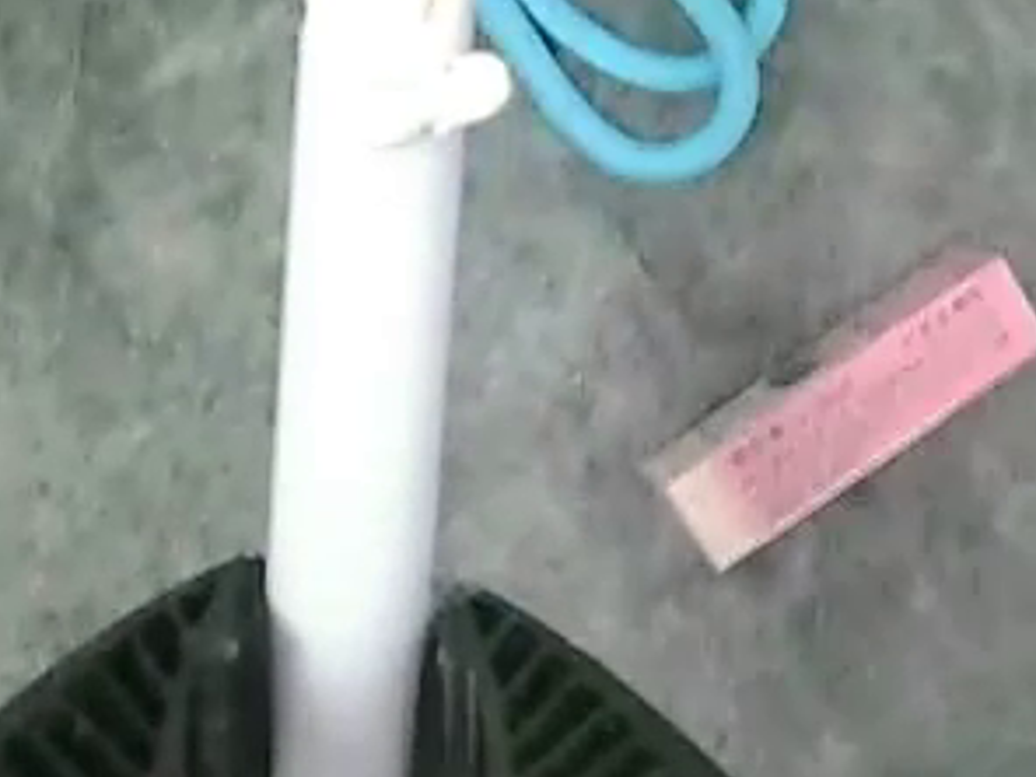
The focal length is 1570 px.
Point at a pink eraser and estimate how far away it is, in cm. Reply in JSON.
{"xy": [848, 411], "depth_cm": 22.7}
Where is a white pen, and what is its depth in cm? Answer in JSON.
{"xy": [383, 57], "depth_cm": 11.3}
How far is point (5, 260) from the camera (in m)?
0.224
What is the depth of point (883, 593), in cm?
24.3
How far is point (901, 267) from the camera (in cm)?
23.6
